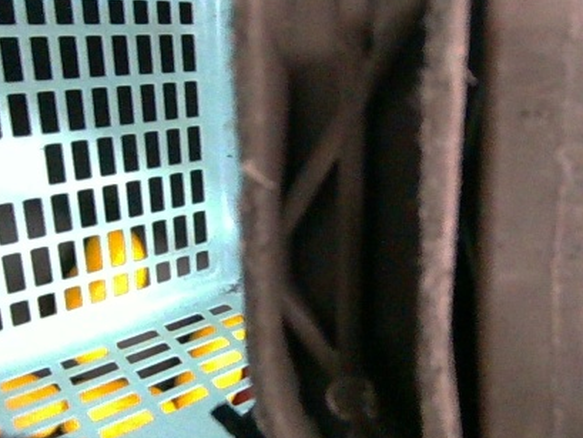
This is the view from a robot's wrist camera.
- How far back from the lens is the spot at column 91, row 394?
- 30.6 centimeters
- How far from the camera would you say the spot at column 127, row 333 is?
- 35.1 centimeters
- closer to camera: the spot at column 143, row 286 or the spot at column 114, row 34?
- the spot at column 114, row 34
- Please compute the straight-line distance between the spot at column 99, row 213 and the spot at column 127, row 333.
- 7.5 centimeters
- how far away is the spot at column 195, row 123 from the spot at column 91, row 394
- 16.3 centimeters
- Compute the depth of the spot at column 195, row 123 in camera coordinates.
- 35.4 centimeters
